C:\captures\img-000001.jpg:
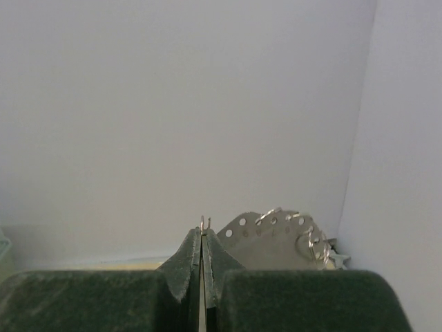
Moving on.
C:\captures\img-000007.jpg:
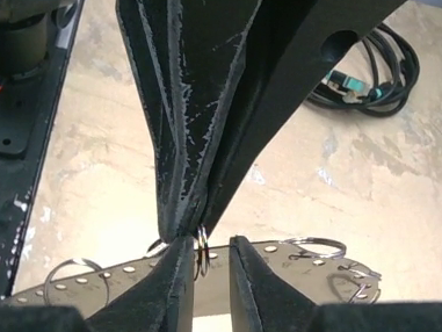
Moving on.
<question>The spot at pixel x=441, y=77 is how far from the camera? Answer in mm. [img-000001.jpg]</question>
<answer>459 mm</answer>
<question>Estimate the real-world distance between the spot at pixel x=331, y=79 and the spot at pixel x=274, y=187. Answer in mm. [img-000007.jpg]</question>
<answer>131 mm</answer>
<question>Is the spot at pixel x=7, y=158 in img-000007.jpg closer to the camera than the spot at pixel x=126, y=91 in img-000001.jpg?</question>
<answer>Yes</answer>
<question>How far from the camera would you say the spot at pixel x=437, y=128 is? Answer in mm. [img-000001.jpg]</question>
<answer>472 mm</answer>
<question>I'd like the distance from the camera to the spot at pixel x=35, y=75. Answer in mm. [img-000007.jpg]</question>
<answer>432 mm</answer>
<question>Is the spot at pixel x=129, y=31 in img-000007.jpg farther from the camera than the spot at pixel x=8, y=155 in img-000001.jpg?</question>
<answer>No</answer>
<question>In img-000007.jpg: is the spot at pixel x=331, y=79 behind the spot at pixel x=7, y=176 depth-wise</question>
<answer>Yes</answer>
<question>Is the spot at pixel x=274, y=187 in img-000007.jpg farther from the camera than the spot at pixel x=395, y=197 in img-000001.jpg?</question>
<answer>No</answer>
